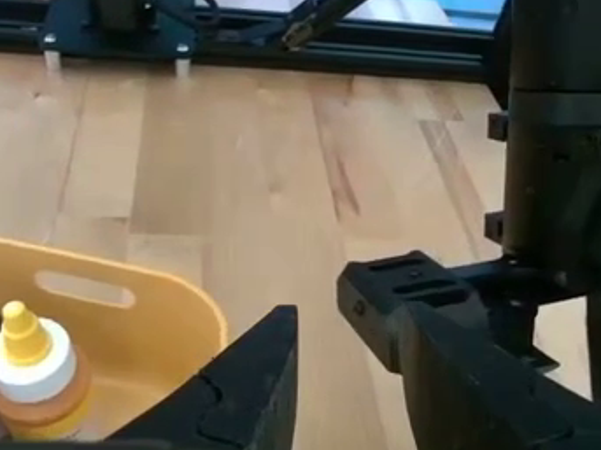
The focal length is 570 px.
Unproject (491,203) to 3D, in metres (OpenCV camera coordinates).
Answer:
(0.150, -0.016, 0.444)

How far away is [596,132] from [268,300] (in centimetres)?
21.9

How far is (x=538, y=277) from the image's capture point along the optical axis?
19.4cm

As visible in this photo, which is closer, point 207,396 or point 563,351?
point 207,396

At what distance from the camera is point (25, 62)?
479 millimetres

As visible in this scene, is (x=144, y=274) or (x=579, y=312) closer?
(x=144, y=274)

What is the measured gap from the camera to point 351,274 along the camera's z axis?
200mm

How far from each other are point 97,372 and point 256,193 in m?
0.170

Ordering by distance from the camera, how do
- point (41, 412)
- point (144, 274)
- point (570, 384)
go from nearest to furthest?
1. point (41, 412)
2. point (144, 274)
3. point (570, 384)

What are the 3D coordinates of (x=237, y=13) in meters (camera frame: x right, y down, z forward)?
(-0.060, -0.202, 0.543)

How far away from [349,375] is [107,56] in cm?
33.6

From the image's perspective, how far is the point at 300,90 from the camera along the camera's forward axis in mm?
513

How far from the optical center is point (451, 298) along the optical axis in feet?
0.593

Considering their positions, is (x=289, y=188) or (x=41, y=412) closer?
(x=41, y=412)

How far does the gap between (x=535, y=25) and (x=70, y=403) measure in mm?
205

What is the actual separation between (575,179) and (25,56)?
463 millimetres

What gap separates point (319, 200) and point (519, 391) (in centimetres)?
35.1

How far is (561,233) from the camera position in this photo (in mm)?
187

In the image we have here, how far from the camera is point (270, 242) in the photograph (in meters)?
0.381

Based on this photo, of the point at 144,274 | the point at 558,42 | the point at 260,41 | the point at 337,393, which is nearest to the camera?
the point at 558,42

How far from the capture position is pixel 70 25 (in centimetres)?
47.9

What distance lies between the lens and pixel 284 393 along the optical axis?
0.261 feet

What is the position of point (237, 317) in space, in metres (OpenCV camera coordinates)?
(-0.037, 0.055, 0.335)
